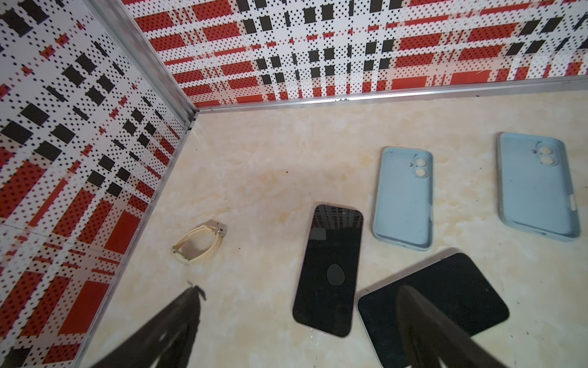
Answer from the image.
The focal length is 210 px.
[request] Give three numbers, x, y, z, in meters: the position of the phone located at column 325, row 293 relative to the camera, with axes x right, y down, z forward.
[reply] (0.034, 0.131, 0.261)
